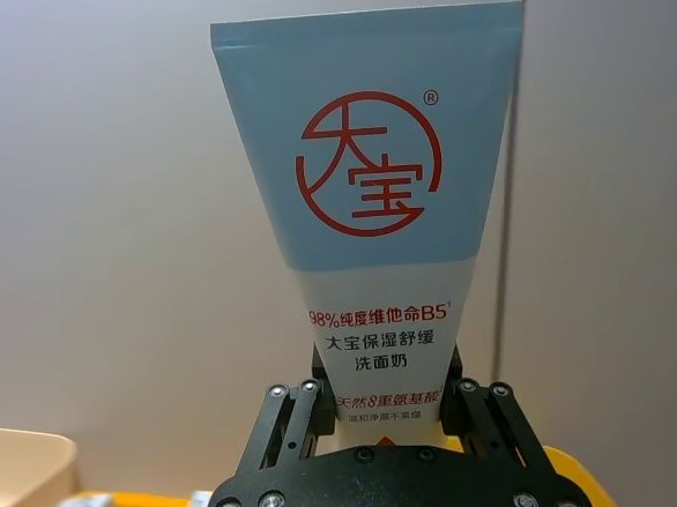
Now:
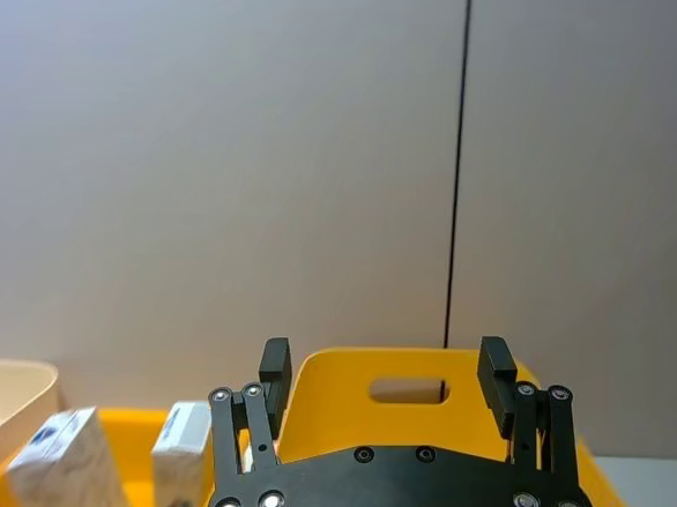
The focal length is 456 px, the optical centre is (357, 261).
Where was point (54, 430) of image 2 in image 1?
out of view
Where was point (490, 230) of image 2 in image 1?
[537, 309]
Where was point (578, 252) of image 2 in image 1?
[634, 335]
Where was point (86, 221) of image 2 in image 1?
[121, 289]
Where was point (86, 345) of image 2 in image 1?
[107, 419]
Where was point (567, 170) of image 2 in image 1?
[619, 248]
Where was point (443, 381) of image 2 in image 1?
hidden
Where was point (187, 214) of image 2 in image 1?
[222, 285]
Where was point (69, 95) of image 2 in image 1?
[118, 167]
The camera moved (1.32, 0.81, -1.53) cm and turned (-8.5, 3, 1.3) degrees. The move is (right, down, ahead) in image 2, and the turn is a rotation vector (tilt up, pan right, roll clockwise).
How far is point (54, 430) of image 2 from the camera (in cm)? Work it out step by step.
In image 1: out of view, so can't triangulate
Depth by eye ≈ 32.5 cm
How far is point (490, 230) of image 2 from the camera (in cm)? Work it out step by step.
In image 1: (537, 309)
Lens distortion: small
Without the rotation = (537, 309) rotated by (8.5, -3, -1.3) degrees = (510, 237)
Shift in x = 510 - 490 = 20 px
Pixels from centre = 510 - 357 = 153 px
Depth = (focal length * move right - pixels from centre * move ahead) / shift = (456 * 1.32 - 153 * (-1.53)) / 20 = (601.92 - (-234.09)) / 20 = 836.01 / 20 = 41.8 cm
